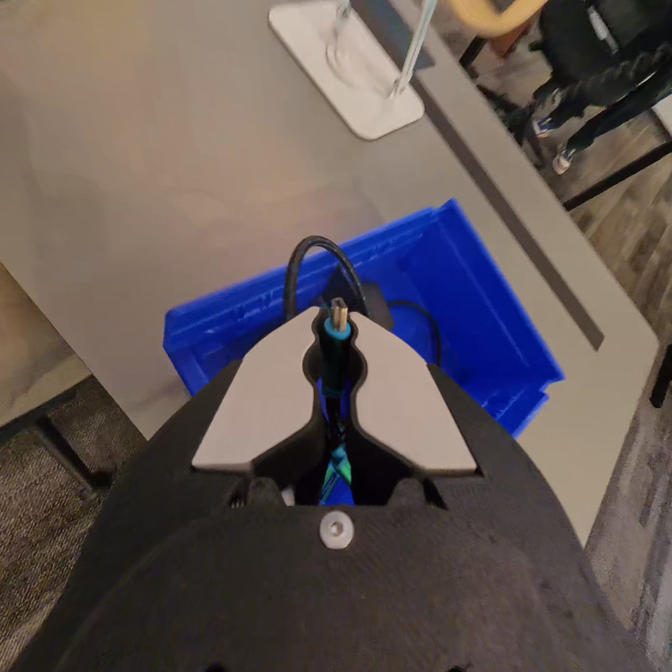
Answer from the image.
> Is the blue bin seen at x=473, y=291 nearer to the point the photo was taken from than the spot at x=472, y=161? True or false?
true
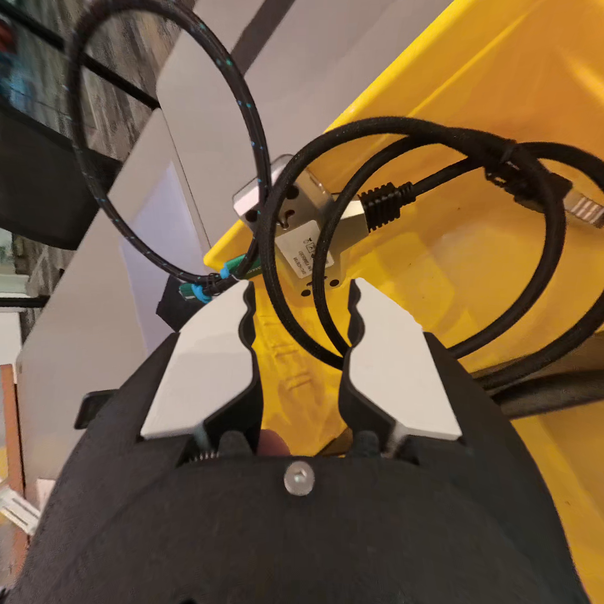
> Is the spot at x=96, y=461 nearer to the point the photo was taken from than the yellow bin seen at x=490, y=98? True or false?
true
